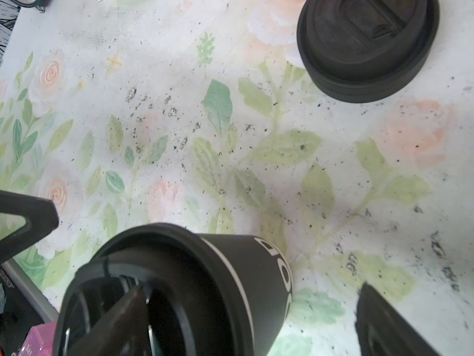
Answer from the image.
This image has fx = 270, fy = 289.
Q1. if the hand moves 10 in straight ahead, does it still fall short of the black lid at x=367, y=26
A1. No.

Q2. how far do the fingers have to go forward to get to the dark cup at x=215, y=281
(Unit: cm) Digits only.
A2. 0.5

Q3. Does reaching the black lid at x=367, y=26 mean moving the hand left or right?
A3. right

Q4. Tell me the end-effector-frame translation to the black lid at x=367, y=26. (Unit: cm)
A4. right: 7.1, then up: 7.3, then forward: 12.1

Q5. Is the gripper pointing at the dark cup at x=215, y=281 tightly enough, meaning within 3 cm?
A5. Yes.

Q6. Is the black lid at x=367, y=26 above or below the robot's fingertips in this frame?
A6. Above.

